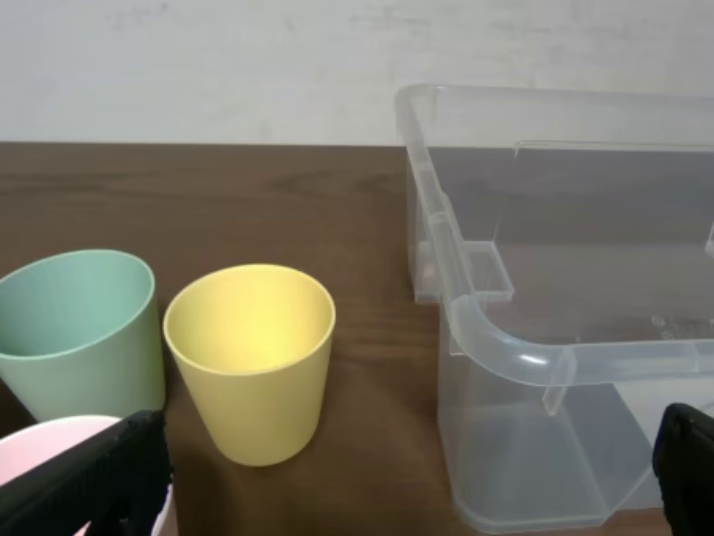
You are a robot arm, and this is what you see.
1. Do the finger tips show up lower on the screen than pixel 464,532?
No.
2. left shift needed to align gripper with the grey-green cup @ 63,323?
Yes.
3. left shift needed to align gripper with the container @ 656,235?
No.
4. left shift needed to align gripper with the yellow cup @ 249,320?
Yes.
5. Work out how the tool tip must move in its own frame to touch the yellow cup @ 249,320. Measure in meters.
0.081 left / 0.081 down / 0.159 forward
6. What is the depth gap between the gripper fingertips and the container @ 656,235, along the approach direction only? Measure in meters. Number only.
0.348
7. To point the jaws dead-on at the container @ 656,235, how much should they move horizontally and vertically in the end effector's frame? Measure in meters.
0.228 right / 0.115 down
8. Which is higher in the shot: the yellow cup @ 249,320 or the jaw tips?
The yellow cup @ 249,320.
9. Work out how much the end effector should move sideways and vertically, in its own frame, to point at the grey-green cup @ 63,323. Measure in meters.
0.180 left / 0.080 down
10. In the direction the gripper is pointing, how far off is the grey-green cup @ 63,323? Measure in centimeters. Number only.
15.5
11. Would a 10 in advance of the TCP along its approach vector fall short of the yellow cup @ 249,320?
No.
